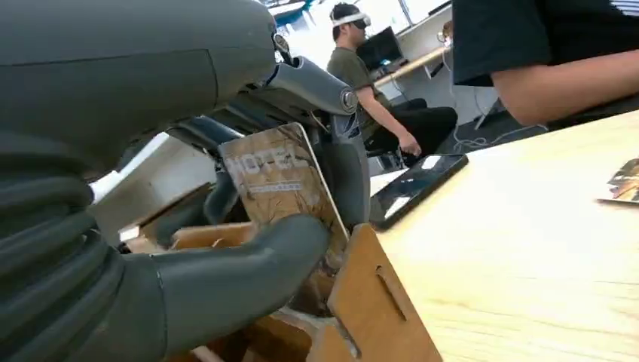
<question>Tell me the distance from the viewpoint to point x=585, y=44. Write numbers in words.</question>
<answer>four hundred fifty-two millimetres</answer>
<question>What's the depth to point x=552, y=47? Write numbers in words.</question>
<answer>four hundred seventy-five millimetres</answer>
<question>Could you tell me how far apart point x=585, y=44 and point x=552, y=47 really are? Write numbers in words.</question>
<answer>thirty-eight millimetres</answer>
